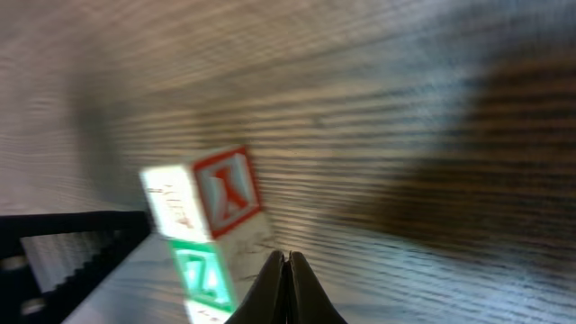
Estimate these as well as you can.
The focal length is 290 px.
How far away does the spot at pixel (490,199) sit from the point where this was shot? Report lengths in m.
0.078 m
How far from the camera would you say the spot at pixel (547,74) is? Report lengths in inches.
2.5 in
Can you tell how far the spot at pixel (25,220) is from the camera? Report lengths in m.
0.138 m
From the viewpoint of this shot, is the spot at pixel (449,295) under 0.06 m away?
No
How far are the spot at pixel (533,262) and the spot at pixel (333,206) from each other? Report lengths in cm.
5.8 cm
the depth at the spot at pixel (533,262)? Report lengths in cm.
7.6 cm
